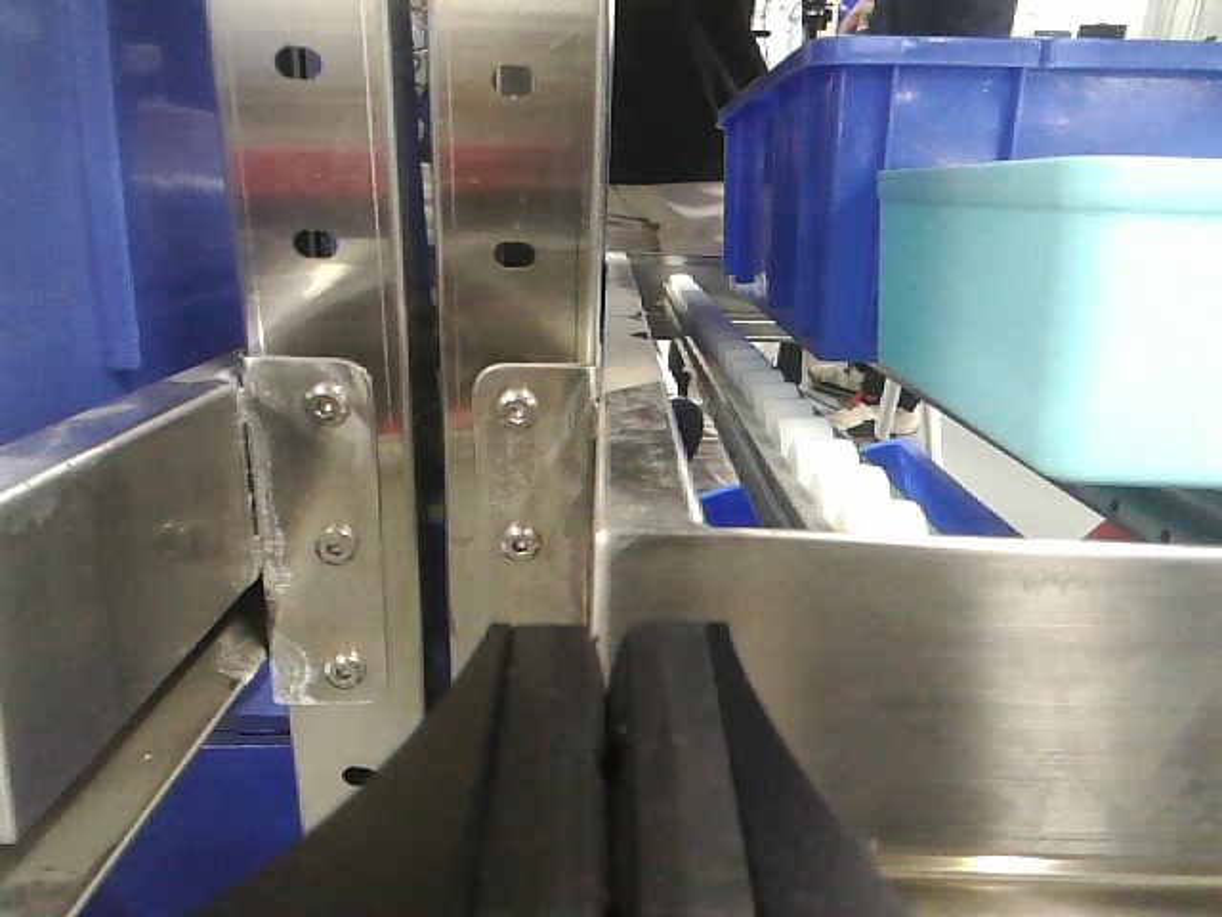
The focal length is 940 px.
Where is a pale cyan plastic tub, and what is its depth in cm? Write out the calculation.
Position in the image: (1051, 287)
Opposite edges: (1050, 159), (1050, 474)
Span in the image = 474 − 159 = 315 px
Physical span ≈ 10.2 cm
Depth = focal length × physical span ÷ span in the image = 940 × 10.2 ÷ 315 = 30.4 cm
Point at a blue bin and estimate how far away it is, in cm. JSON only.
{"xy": [850, 109], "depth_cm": 49.1}
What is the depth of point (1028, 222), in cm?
31.7
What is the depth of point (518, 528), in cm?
31.8
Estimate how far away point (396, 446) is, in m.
0.300
